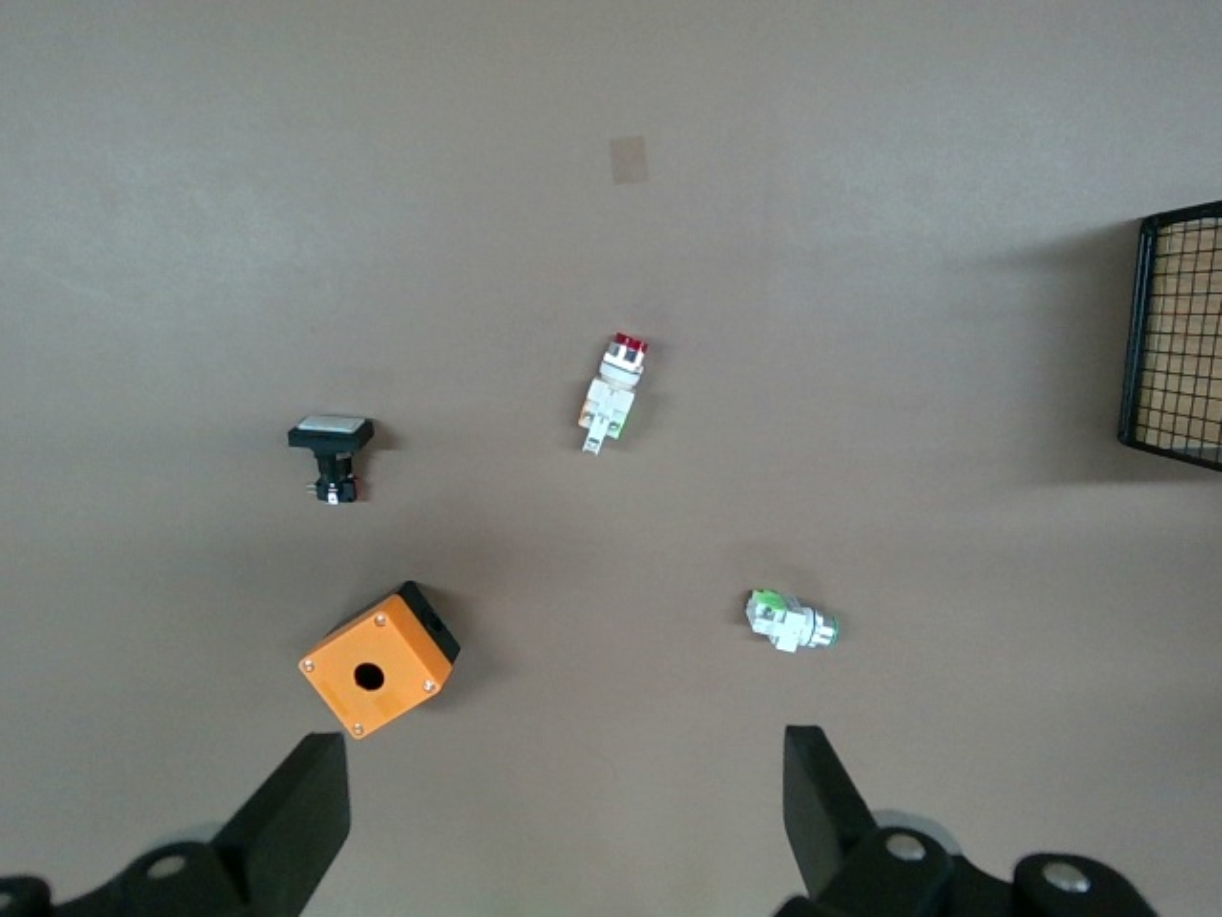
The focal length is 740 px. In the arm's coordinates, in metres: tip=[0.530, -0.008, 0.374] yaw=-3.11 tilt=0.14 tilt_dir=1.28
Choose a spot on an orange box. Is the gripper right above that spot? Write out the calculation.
Orange box: pixel (388, 660)
Going straight down, the gripper lands at: (625, 436)
Offset right in the image: about -0.165 m
Offset up in the image: about -0.142 m
Image right, in the arm's axes = (cos(yaw), sin(yaw)) = (cos(-3.11), sin(-3.11)) = (-1.000, -0.032)
Image up, in the arm's axes = (-sin(yaw), cos(yaw)) = (0.032, -1.000)
Move = offset right * image right + offset up * image up = -0.165 * (-1.000, -0.032) + (-0.142) * (0.032, -1.000) = (0.160, 0.147) m
New position = tip + move = (0.530, -0.008) + (0.160, 0.147) = (0.690, 0.139) m
Distance to move = sqrt(0.160^2 + 0.147^2) = 0.217 m
Lined up (within 0.02 m)? 0.217 >= 0.02, so no
